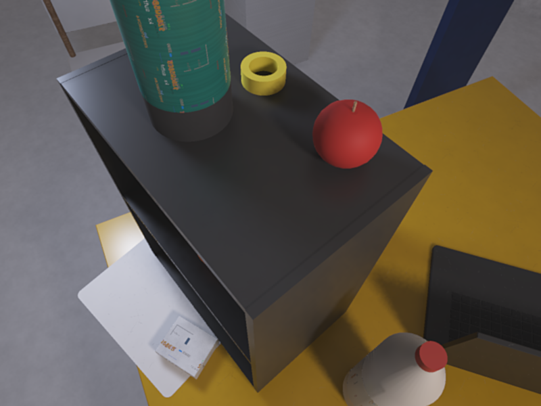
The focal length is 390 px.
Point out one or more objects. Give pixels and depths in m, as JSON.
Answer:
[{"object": "bottle", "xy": [397, 373], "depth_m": 0.460}, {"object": "box", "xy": [187, 346], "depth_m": 0.695}]

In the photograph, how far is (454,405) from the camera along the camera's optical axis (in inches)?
26.71

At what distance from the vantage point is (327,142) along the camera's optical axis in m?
0.339

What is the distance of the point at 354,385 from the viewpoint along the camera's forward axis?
60.5 centimetres

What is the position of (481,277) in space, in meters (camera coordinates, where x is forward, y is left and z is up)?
(0.794, -0.430, -0.152)

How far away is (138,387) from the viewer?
1.514 meters

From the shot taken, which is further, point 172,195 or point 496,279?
point 496,279

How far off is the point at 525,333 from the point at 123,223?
84.0 centimetres

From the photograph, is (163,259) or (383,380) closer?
(383,380)

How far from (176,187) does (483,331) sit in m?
0.667

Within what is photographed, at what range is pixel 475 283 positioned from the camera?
787 millimetres

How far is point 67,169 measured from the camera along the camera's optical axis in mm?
2066

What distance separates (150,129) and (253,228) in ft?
0.513

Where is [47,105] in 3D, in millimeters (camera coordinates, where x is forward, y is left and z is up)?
(2312, 1324, 577)

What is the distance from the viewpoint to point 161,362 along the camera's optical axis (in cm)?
70.6

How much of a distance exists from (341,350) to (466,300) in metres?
0.271

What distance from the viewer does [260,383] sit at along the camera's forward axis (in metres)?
0.613

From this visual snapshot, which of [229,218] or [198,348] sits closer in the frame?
[229,218]
